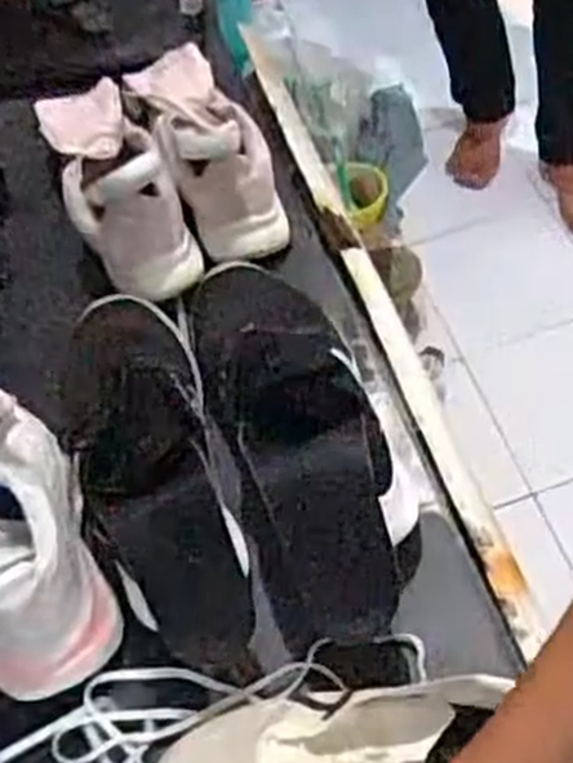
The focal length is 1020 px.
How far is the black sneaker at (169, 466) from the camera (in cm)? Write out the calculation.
Edges: (108, 295), (209, 674)
Physical size across the line of sight: about 28.3 cm
Size in the image = sqrt((209 - 108)^2 + (674 - 295)^2) = 392 px
Depth = focal length * physical size / size in the image = 1020 * 28.3 / 392 = 73.6 cm
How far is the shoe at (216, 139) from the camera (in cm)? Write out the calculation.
Edges: (166, 52), (265, 257)
Physical size across the line of sight: about 20.7 cm
Size in the image = sqrt((265 - 166)^2 + (257 - 52)^2) = 228 px
Depth = focal length * physical size / size in the image = 1020 * 20.7 / 228 = 92.6 cm
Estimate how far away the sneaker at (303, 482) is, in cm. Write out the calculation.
Edges: (248, 261), (366, 638)
Physical size across the line of sight: about 29.2 cm
Size in the image = sqrt((366 - 248)^2 + (638 - 261)^2) = 395 px
Depth = focal length * physical size / size in the image = 1020 * 29.2 / 395 = 75.4 cm
